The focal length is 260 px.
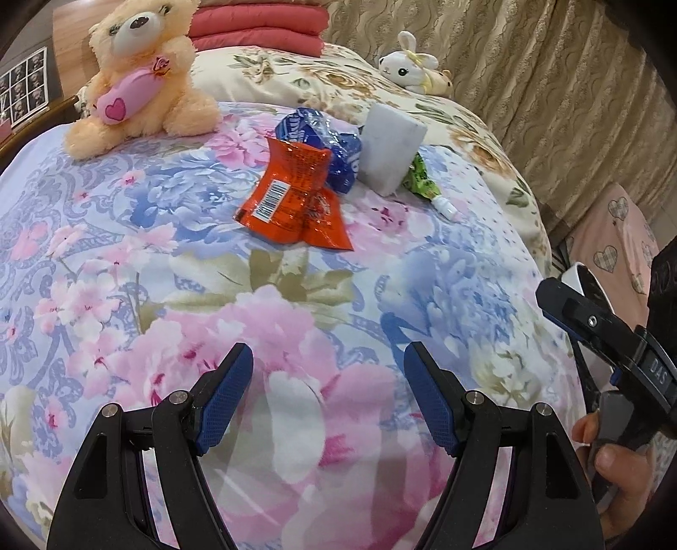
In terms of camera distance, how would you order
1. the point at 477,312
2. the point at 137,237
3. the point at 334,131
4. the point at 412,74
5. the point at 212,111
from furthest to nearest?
the point at 412,74, the point at 212,111, the point at 334,131, the point at 477,312, the point at 137,237

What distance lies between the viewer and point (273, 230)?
0.527ft

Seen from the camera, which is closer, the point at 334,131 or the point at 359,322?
the point at 359,322

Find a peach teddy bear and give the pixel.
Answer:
[139, 72]

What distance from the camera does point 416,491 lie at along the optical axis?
0.310 feet

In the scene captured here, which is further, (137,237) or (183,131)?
(183,131)

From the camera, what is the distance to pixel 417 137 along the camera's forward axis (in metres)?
0.188

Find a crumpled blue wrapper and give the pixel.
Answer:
(324, 143)

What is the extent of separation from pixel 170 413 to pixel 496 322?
217mm

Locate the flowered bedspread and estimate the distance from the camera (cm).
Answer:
[211,296], 13.5 cm

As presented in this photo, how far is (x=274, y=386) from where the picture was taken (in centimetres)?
11.6

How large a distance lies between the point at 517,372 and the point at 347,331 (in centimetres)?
14.0

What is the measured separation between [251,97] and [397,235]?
1.378ft

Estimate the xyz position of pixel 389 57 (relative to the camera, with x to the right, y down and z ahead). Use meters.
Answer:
(0.189, -0.650, 0.548)

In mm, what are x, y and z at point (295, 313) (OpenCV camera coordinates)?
(-16, 20, 143)

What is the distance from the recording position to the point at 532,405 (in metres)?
0.135

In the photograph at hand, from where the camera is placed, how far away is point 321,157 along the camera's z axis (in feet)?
0.506

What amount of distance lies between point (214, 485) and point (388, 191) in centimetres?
25.2

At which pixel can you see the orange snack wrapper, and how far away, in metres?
[294,199], 0.159 metres

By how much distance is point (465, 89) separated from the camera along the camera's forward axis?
0.989 metres

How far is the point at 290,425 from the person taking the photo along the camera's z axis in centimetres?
10.6

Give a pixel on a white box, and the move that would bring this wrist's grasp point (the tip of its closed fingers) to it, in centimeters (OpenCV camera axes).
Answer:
(391, 148), offset (5.7, -14.6, 6.8)
